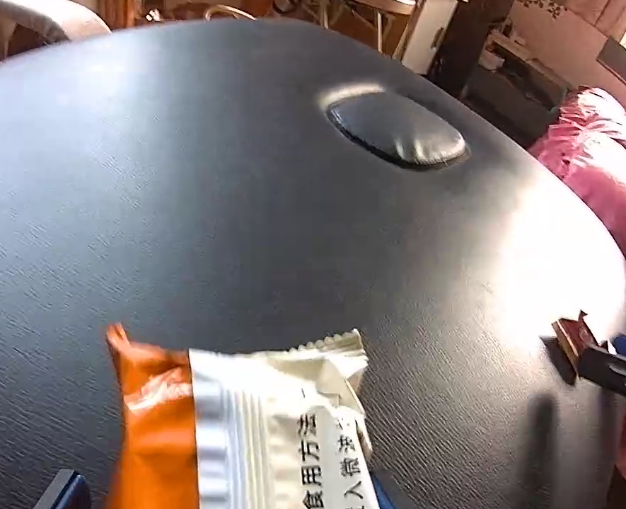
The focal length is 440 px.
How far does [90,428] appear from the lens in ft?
0.41

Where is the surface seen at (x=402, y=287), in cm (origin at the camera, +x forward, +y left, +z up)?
(22.3, -4.6, -1.6)

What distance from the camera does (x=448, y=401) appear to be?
183 millimetres

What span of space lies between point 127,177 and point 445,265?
7.27 inches

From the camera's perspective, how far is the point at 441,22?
1835 mm

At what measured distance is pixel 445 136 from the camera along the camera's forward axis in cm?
40.3

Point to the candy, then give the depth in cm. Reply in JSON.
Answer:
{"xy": [573, 340], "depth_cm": 23.1}

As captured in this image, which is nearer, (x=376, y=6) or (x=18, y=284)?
(x=18, y=284)

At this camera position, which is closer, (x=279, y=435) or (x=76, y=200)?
(x=279, y=435)

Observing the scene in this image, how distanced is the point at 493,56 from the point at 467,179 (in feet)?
7.06

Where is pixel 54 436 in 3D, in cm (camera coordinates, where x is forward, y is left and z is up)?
(11.8, 8.6, -5.9)

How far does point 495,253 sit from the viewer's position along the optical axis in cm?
28.3

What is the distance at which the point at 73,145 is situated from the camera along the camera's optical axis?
22.8 cm

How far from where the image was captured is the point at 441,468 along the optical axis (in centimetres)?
15.8

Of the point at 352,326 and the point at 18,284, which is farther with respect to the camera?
the point at 352,326

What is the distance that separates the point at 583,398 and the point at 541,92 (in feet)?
7.52

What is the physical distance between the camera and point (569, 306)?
28.0cm

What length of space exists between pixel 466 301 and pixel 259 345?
0.415 feet

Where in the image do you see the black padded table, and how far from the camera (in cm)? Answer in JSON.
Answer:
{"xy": [21, 258], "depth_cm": 16.3}
